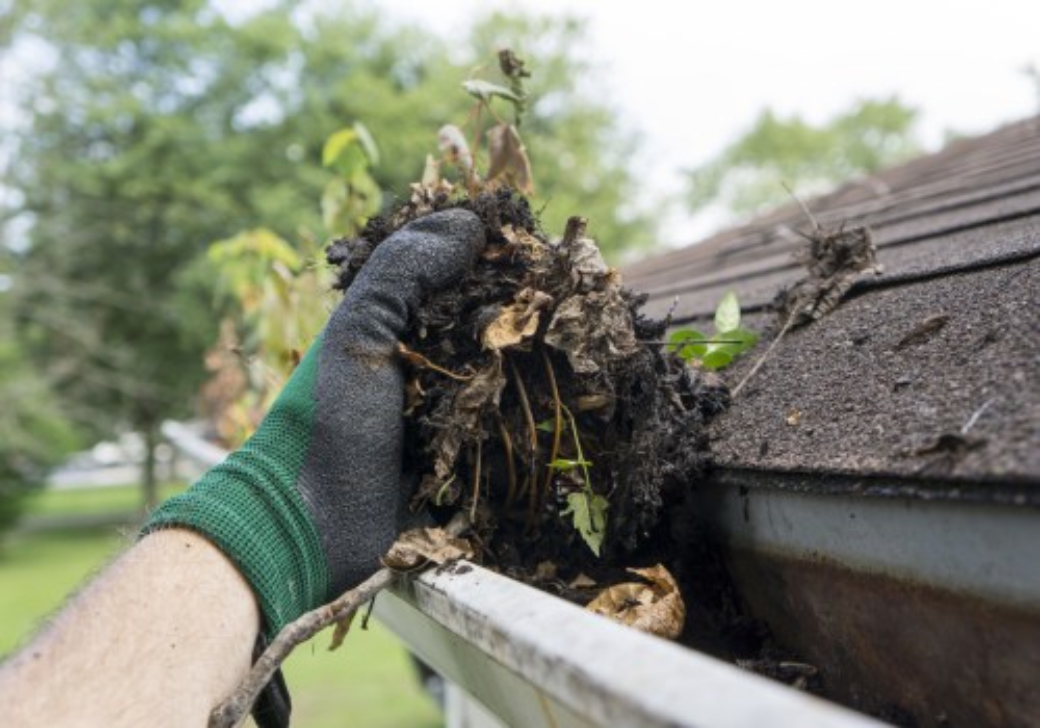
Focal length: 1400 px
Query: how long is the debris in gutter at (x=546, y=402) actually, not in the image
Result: 7.3 inches.
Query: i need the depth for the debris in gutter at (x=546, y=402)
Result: 20.0 inches.
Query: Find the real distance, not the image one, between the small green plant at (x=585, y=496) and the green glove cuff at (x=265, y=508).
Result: 4.4 inches.
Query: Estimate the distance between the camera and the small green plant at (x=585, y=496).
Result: 19.6 inches.
